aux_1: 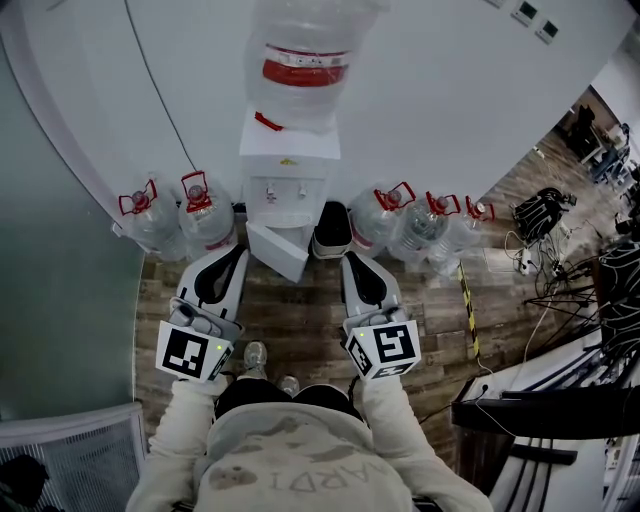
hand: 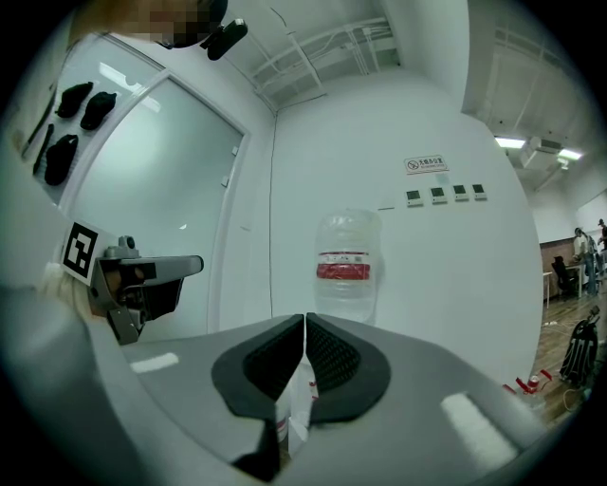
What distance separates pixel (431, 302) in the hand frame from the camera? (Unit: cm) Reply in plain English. 51.2 cm or so.
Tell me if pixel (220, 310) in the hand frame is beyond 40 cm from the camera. yes
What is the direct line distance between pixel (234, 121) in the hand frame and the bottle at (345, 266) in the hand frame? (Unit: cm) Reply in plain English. Best guess: 156.4 cm.
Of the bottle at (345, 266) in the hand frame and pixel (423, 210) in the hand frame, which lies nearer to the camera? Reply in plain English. The bottle at (345, 266) in the hand frame is nearer.
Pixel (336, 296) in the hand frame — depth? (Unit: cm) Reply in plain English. 49.6 cm, roughly.
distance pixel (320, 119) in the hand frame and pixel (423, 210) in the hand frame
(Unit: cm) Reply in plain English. I'd say 124.0 cm.
